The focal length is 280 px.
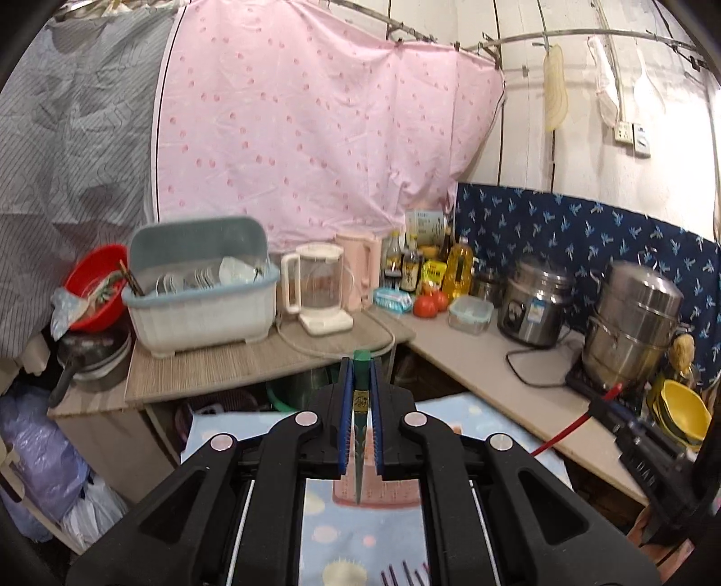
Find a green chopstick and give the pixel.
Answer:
[359, 433]

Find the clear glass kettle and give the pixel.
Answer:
[318, 289]

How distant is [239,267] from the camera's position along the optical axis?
2.428 feet

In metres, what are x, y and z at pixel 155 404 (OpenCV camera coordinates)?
(-0.523, 0.285, 0.518)

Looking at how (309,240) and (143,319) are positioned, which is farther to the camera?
(309,240)

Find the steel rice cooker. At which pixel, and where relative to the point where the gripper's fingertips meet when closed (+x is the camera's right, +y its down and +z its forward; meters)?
(536,302), offset (0.552, -0.003, 0.615)

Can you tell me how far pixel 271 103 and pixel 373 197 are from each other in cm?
53.6

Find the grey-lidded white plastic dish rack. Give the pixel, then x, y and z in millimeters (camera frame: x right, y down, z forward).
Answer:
(201, 298), at (-357, 13, 547)

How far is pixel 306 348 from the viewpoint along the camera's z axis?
0.70 m

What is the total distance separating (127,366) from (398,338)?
789mm

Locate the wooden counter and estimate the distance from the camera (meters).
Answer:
[253, 361], 0.623 meters

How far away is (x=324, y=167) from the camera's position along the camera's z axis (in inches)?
34.73

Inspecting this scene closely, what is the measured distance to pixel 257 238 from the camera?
72.7 centimetres

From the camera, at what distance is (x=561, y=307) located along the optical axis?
71.9 cm

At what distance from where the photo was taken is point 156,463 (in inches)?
20.93

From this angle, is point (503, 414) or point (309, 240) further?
point (309, 240)

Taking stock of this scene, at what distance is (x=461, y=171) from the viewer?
3.982 ft

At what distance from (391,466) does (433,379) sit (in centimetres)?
93.1

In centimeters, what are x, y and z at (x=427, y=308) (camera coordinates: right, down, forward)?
(23.5, 5.7, 96.2)

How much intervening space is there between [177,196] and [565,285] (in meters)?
1.22

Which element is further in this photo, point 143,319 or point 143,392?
point 143,319

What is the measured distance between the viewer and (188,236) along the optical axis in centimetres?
66.4
